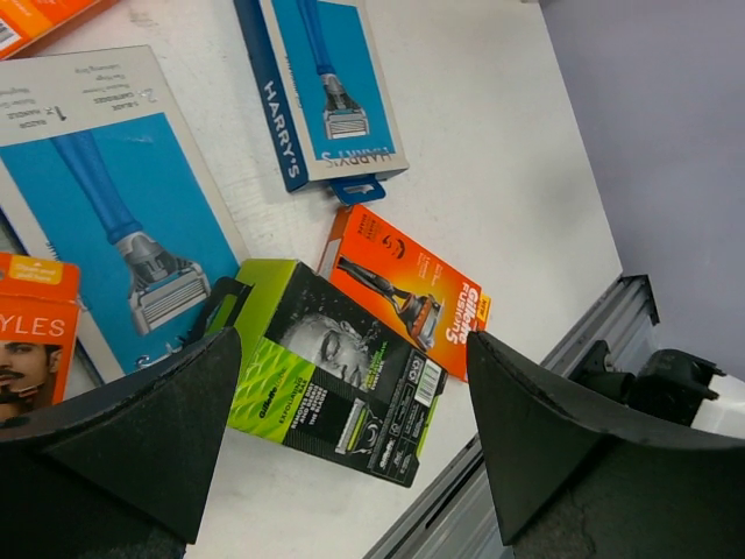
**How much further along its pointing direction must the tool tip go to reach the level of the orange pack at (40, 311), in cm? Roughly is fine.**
Around 4 centimetres.

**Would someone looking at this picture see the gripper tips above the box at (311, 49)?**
No.

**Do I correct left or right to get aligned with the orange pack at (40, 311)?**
Left.

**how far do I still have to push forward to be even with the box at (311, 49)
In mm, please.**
Around 289 millimetres.

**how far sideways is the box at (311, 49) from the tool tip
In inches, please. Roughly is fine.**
Left 2 inches.

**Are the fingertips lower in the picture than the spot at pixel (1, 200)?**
Yes.

